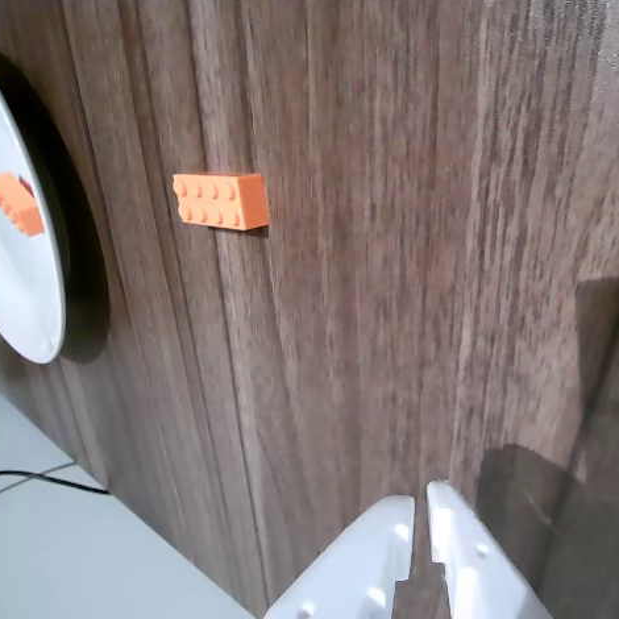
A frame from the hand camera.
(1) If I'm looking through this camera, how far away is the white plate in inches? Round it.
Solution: 12
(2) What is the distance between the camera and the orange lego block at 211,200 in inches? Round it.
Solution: 6
